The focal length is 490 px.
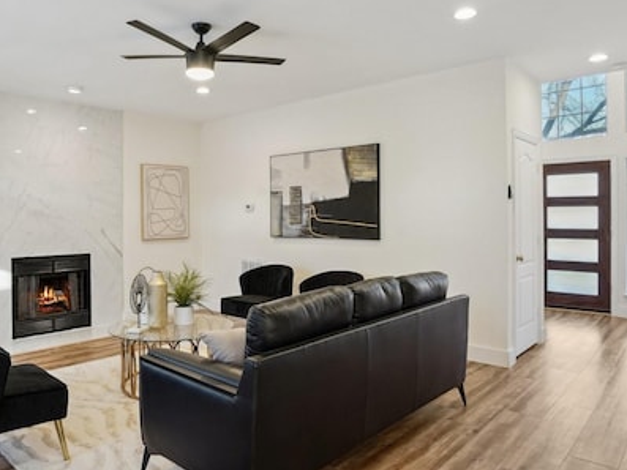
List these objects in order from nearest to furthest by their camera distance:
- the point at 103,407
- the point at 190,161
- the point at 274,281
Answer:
the point at 103,407
the point at 274,281
the point at 190,161

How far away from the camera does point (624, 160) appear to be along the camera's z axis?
686cm

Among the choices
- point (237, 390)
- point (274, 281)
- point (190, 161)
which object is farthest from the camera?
point (190, 161)

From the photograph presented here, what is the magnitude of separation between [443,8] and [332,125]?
7.79 ft

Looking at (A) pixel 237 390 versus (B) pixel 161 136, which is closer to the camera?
(A) pixel 237 390

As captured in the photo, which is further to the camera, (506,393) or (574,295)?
(574,295)

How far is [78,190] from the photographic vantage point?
557cm

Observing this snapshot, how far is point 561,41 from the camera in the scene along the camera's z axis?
4.27 meters

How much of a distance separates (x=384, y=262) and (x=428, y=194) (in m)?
0.85

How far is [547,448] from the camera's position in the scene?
3133 mm

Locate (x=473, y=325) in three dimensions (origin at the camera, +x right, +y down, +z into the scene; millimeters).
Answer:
(1469, 853, 4861)

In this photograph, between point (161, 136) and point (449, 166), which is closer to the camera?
point (449, 166)

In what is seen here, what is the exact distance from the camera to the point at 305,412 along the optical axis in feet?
7.51

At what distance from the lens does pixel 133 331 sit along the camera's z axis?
11.6 feet

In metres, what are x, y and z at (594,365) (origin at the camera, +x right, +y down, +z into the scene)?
(2.51, 1.18, 4.84)

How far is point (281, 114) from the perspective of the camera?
20.3ft

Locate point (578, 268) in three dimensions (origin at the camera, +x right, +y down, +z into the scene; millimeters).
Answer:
(3629, 467, 7355)

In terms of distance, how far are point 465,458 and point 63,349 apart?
4.19 meters

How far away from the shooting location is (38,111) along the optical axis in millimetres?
5192

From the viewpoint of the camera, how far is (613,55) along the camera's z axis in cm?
473

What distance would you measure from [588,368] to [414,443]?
2449 millimetres

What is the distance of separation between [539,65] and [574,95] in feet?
9.18

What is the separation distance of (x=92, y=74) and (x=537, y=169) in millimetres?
4691
